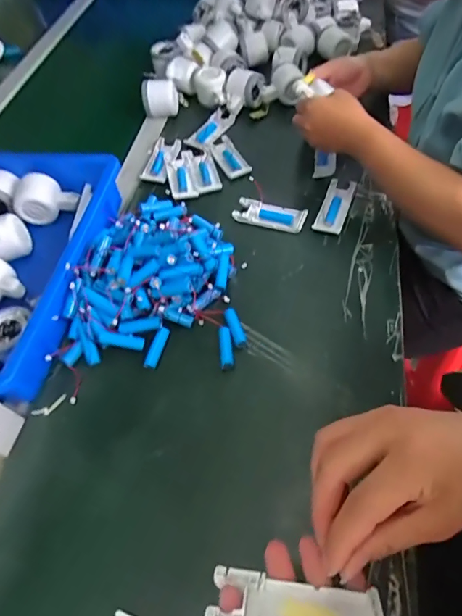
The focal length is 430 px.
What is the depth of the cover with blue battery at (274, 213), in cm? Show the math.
Edge pixels: (233, 210), (303, 224)
Actual size ≈ 10.2 cm
Size in the image = √((303 - 233)² + (224 - 210)²) = 71 px
Distance from the camera = focal length · actual size / size in the image = 430 · 10.2 / 71 = 61.8 cm
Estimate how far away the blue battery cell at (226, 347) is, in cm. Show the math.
Edge pixels: (224, 325), (227, 369)
Actual size ≈ 5.1 cm
Size in the image = √((227 - 224)² + (369 - 325)²) = 44 px
Distance from the camera = focal length · actual size / size in the image = 430 · 5.1 / 44 = 49.8 cm
